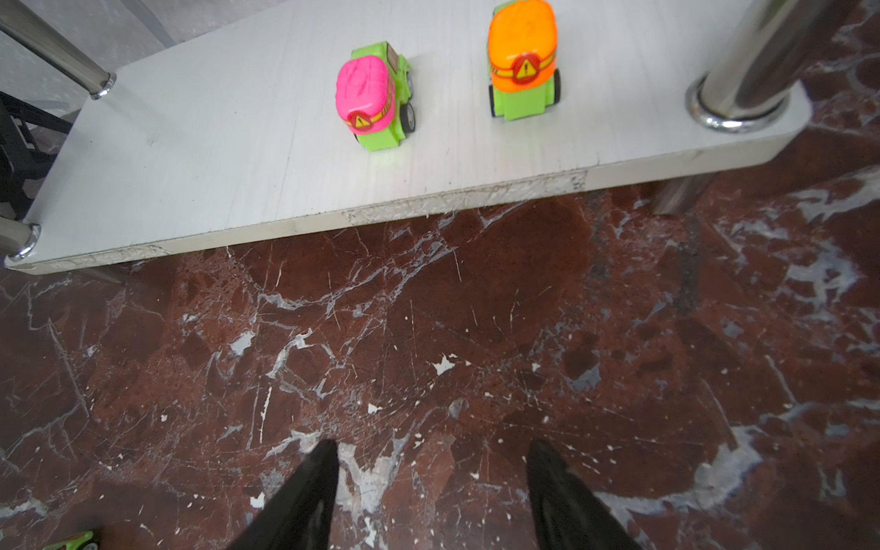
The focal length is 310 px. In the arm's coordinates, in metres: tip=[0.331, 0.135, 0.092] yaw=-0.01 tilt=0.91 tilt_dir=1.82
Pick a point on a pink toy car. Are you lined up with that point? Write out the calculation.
Pink toy car: at (373, 102)
Spot straight below the gripper: (473, 438)
Gap right in the image ≈ -0.017 m
Gap up in the image ≈ 0.128 m
Image right, in the arm's axes = (cos(yaw), sin(yaw)) = (cos(-0.01), sin(-0.01)) = (1.000, -0.010)
Image up, in the arm's axes = (-sin(yaw), cos(yaw)) = (0.010, 1.000)
Move = gap right × image right + gap up × image up = -0.017 × (1.000, -0.010) + 0.128 × (0.010, 1.000) = (-0.016, 0.128) m
New position = tip + move = (0.331, 0.135) + (-0.016, 0.128) = (0.315, 0.263) m
Distance to move = √((-0.016)² + 0.128²) = 0.129 m
Lined up (within 0.02 m)? 0.129 ≥ 0.02, so no
